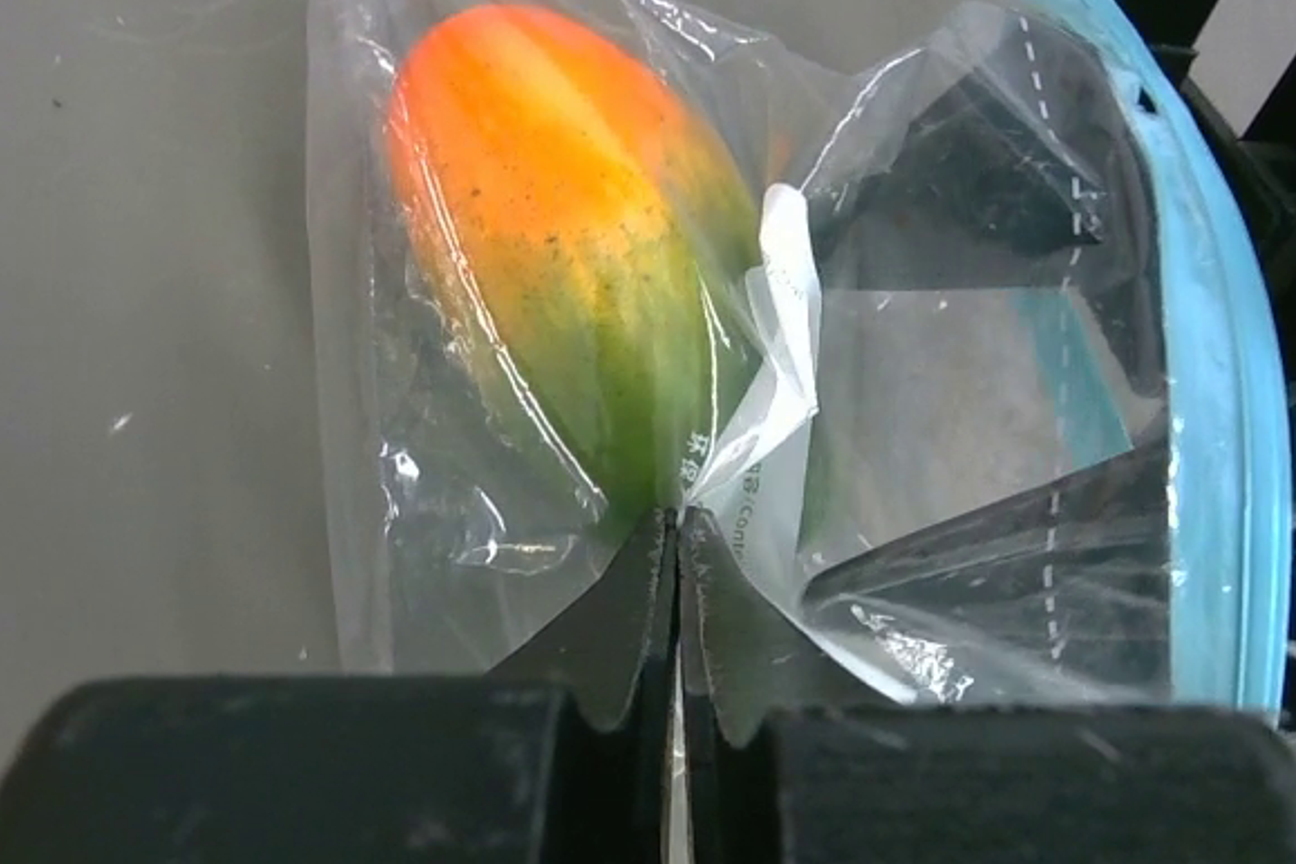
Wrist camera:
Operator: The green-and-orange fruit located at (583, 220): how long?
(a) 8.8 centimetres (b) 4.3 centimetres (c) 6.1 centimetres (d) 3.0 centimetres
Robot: a
